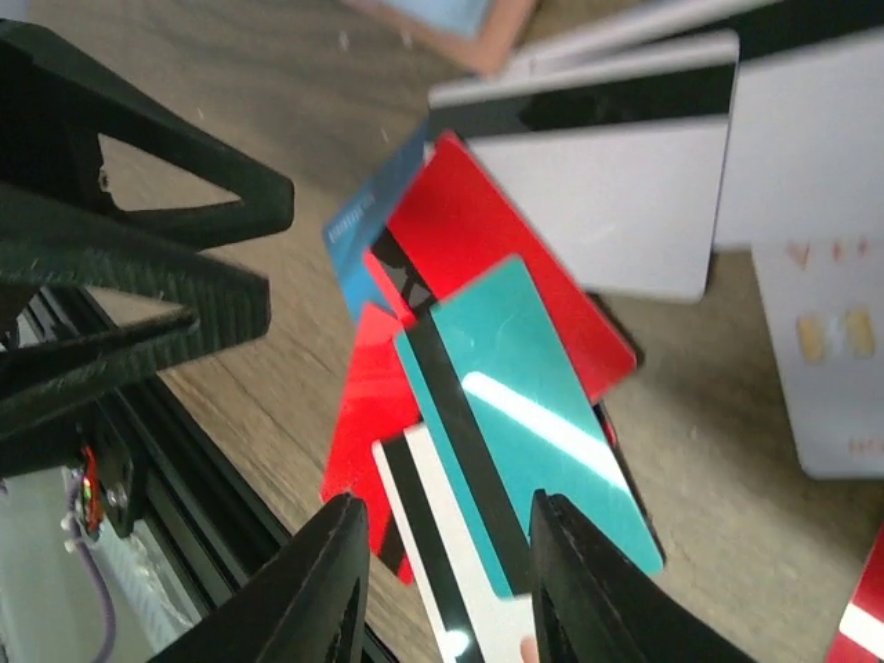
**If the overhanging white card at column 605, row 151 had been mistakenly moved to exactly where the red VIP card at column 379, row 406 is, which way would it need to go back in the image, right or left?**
right

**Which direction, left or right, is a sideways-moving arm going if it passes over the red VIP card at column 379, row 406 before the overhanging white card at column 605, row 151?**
right

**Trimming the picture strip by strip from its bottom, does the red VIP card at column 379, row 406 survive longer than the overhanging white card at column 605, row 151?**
no

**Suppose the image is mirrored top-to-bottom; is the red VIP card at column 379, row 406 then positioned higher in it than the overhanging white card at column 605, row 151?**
yes

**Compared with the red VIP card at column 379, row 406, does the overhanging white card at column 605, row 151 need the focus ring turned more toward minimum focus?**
yes

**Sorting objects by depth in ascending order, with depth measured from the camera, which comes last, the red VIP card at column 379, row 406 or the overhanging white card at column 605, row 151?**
the red VIP card

